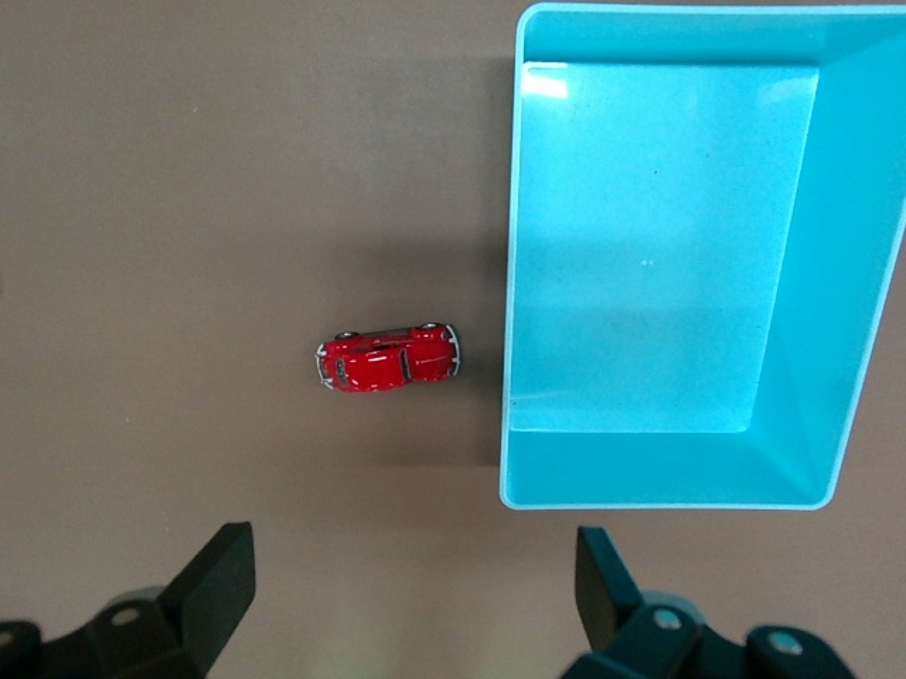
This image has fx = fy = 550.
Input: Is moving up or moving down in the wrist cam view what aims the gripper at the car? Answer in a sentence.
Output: Shift up.
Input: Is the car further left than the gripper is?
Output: yes
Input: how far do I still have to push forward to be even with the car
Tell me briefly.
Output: The car: 26.6 centimeters.
